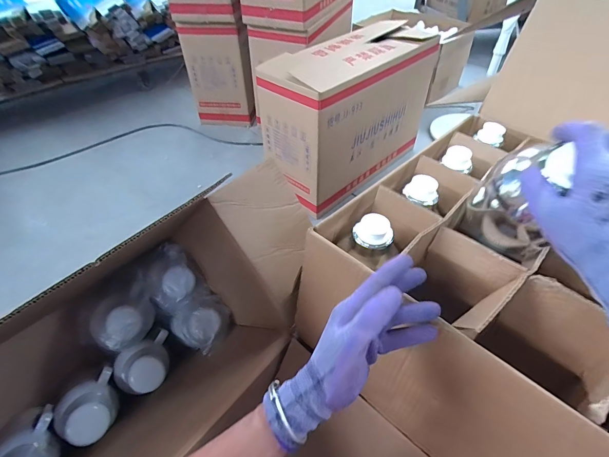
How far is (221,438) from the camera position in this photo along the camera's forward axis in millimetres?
313

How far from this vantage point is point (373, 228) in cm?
46.4

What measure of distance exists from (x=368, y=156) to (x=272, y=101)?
0.477 m

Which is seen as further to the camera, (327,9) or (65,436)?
(327,9)

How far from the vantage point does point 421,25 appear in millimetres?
2430

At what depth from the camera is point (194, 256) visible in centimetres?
85.9

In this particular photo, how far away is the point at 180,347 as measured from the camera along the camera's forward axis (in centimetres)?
87.9

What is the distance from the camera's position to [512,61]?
26.86 inches

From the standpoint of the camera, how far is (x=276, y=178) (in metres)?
0.652

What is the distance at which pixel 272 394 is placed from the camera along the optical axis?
311mm

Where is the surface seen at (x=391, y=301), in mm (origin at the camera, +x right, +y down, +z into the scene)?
(74, 63, 298)

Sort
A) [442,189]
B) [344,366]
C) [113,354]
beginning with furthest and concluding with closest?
1. [113,354]
2. [442,189]
3. [344,366]

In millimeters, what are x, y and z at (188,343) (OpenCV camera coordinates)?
(-284, 282, 848)

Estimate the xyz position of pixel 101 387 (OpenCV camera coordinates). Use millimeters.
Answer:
(-453, 354, 774)

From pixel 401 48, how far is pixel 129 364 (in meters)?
1.373

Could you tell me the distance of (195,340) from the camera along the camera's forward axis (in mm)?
810

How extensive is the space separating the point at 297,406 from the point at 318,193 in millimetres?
1094

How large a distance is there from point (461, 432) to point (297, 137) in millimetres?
1018

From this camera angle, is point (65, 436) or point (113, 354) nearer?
point (65, 436)

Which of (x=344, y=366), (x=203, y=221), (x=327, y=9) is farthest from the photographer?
(x=327, y=9)

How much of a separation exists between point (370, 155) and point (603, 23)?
93.4 cm

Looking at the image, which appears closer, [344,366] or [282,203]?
[344,366]

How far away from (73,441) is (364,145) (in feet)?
4.165
